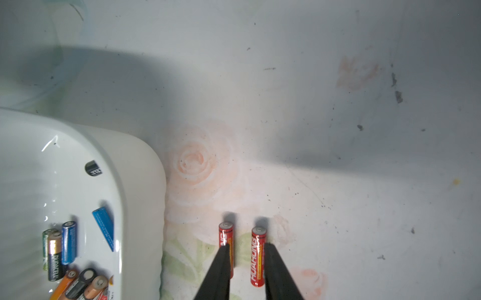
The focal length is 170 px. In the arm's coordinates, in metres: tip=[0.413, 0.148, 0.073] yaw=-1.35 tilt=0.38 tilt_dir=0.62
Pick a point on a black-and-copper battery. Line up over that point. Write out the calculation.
Black-and-copper battery: pixel (54, 240)
Going straight down, the gripper lands at: (251, 204)
Offset right in the image ≈ -0.209 m
Offset up in the image ≈ -0.046 m
Image right, in the arm's axes = (cos(yaw), sin(yaw)) = (cos(-1.35), sin(-1.35)) = (0.219, -0.976)
Image up, in the arm's axes = (-sin(yaw), cos(yaw)) = (0.976, 0.219)
Move = offset right × image right + offset up × image up = -0.209 × (0.219, -0.976) + (-0.046) × (0.976, 0.219) = (-0.091, 0.194) m
Goal = tip + move = (0.413, 0.148) + (-0.091, 0.194) = (0.322, 0.342) m
Distance to move = √((-0.091)² + 0.194²) = 0.214 m
Lined up already (within 0.02 m)? 0.214 ≥ 0.02, so no
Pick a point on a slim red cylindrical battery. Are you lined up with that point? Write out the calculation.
Slim red cylindrical battery: pixel (259, 232)
Going straight down, the gripper lands at: (251, 204)
Offset right in the image ≈ 0.008 m
Offset up in the image ≈ -0.019 m
Image right, in the arm's axes = (cos(yaw), sin(yaw)) = (cos(-1.35), sin(-1.35)) = (0.219, -0.976)
Image up, in the arm's axes = (-sin(yaw), cos(yaw)) = (0.976, 0.219)
Move = offset right × image right + offset up × image up = 0.008 × (0.219, -0.976) + (-0.019) × (0.976, 0.219) = (-0.017, -0.012) m
Goal = tip + move = (0.413, 0.148) + (-0.017, -0.012) = (0.396, 0.136) m
Distance to move = √((-0.017)² + (-0.012)²) = 0.021 m
Lined up (within 0.02 m)? 0.021 ≥ 0.02, so no
